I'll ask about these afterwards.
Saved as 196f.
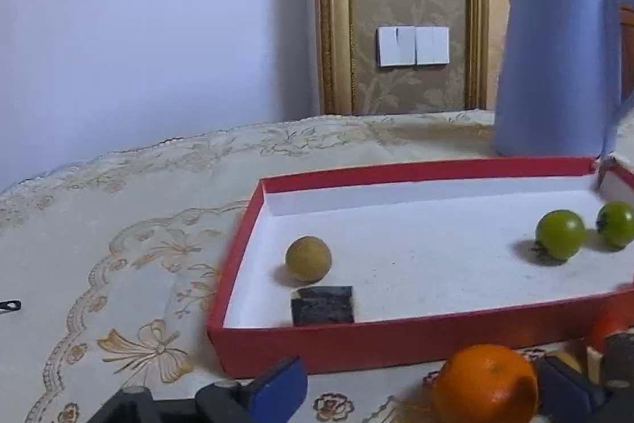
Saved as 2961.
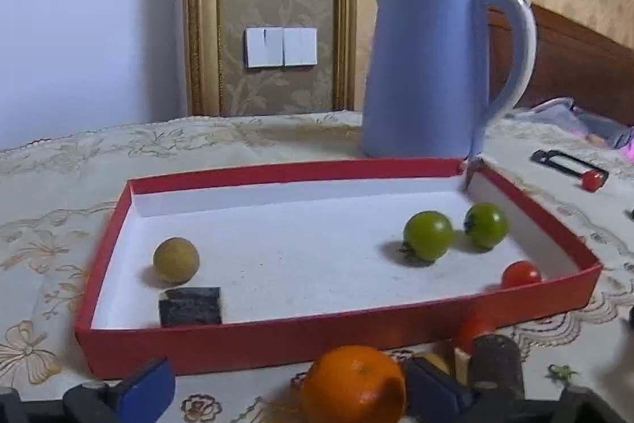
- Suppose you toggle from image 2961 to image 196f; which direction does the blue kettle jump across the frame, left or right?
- right
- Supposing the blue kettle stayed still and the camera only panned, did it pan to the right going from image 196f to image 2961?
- yes
